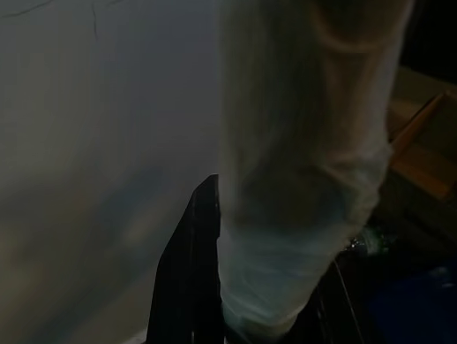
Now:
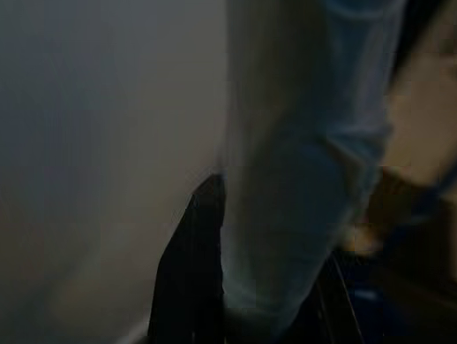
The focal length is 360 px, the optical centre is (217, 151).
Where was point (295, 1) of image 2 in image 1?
on the gripper
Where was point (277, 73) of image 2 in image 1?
on the gripper
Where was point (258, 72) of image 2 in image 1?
on the gripper
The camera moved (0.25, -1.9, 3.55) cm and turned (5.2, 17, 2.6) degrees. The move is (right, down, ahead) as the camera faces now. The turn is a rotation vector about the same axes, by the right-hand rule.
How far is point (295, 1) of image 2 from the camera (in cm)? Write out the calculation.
In image 1: it moves with the camera, so can't triangulate
Depth by eye ~ 4.4 cm
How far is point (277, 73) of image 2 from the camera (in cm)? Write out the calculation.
In image 1: it moves with the camera, so can't triangulate
Depth by eye ~ 5.0 cm
